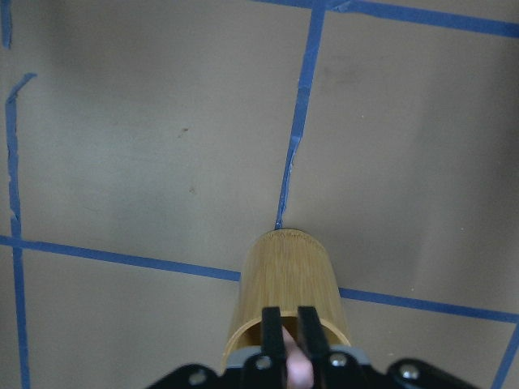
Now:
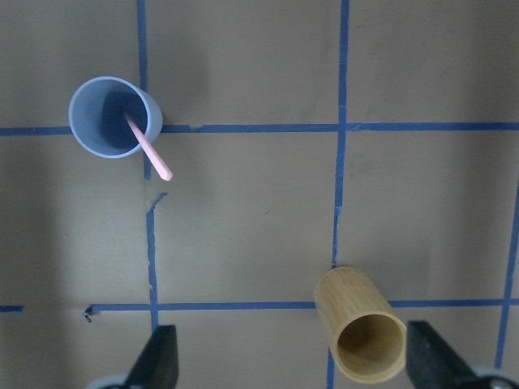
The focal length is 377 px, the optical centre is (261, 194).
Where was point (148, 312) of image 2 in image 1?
[9, 248]
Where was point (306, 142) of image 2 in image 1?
[258, 20]
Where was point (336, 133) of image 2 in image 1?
[308, 11]
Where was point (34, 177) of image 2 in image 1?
out of view
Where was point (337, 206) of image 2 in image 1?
[295, 135]
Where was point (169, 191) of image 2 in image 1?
[38, 72]
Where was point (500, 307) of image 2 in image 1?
[513, 326]
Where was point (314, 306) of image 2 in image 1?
[239, 279]
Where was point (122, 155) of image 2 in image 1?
out of view
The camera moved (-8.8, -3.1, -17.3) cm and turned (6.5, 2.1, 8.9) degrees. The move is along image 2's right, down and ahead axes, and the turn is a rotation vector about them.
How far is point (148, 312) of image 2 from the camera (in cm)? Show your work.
Match in image 1: (9, 248)
Lens distortion: small
With the camera's turn undone = (9, 248) rotated by (-6.5, -2.1, -8.9) degrees = (-4, 337)
Parallax in x = -4 - 148 = -152 px
Pixels from centre = -4 - 261 = -265 px
Depth = (focal length · move right - pixels from centre · move ahead) / parallax = (377 · (-8.8) - (-265) · (-17.3)) / (-152) = (-3317.6 - 4584.5) / (-152) = -7902.1 / (-152) = 52.0 cm
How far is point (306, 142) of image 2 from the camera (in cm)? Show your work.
Match in image 1: (258, 20)
Lens distortion: small
With the camera's turn undone = (258, 20) rotated by (-6.5, -2.1, -8.9) degrees = (222, 72)
Parallax in x = 222 - 306 = -84 px
Pixels from centre = 222 - 261 = -39 px
Depth = (focal length · move right - pixels from centre · move ahead) / parallax = (377 · (-8.8) - (-39) · (-17.3)) / (-84) = (-3317.6 - 674.7) / (-84) = -3992.3 / (-84) = 47.5 cm
